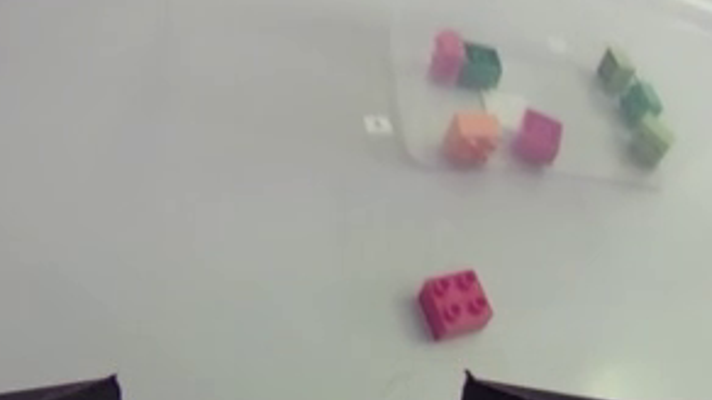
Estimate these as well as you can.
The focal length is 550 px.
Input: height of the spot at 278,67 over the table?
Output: It's 0.0 inches up.
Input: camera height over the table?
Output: It's 11.1 inches up.
